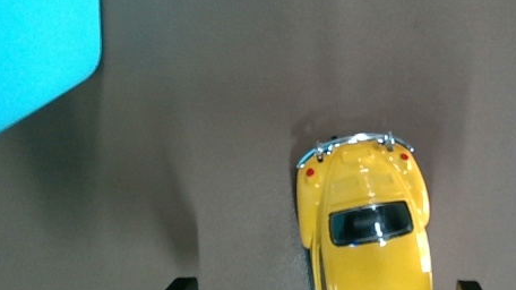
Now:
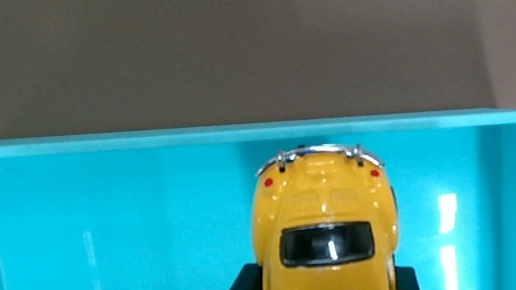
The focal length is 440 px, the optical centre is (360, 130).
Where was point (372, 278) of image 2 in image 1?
moved
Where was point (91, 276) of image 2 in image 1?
out of view
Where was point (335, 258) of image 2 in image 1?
moved
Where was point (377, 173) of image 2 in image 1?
moved
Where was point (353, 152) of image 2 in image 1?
moved
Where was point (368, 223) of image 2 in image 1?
moved
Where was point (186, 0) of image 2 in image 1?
out of view
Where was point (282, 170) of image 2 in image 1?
moved
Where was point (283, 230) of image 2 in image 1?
moved
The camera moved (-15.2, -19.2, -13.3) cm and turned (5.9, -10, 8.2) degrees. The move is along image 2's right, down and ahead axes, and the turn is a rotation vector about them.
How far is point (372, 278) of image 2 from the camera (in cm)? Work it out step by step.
In image 1: it moved, so can't triangulate
Depth ≈ 12.3 cm
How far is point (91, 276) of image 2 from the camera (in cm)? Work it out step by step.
In image 1: out of view, so can't triangulate
Depth ≈ 26.4 cm
